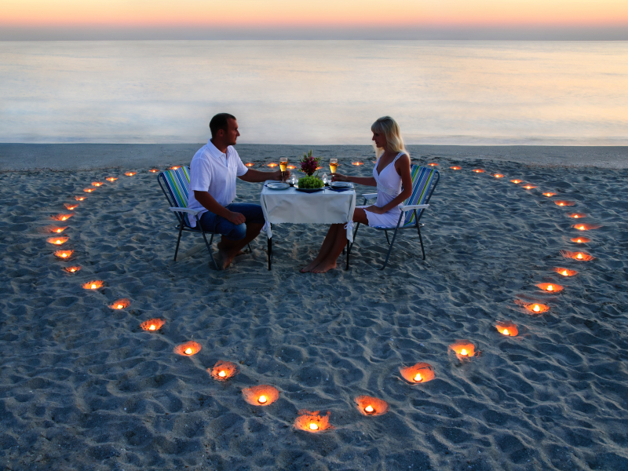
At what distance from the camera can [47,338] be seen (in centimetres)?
304

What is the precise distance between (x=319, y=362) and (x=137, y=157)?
240 inches

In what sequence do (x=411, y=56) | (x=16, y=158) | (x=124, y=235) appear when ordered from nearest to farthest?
1. (x=124, y=235)
2. (x=16, y=158)
3. (x=411, y=56)

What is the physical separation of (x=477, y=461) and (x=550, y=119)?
1357 cm

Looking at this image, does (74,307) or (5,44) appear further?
(5,44)

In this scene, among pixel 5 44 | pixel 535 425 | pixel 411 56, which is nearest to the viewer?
pixel 535 425

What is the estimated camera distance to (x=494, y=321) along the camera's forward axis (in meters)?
3.26

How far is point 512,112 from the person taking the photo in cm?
1445

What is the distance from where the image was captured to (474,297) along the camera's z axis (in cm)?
357

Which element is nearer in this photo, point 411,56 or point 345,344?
point 345,344

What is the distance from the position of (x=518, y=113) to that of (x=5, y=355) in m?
14.8

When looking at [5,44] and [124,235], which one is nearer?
[124,235]

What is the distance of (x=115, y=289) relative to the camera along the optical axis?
366 centimetres

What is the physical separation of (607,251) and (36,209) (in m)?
5.86

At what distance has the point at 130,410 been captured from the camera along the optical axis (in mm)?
2441

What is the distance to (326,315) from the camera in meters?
3.36

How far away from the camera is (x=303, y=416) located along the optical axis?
2.42 m

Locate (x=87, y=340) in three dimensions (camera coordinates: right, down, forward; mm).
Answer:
(-1465, 678, 3033)

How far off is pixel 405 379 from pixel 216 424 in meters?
1.08

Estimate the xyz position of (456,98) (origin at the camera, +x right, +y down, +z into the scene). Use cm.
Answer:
(505, -485, 1661)

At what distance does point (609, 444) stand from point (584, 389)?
416mm

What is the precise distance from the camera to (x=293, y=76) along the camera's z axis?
880 inches

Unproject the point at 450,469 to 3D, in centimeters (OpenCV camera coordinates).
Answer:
(61, 105, 210)
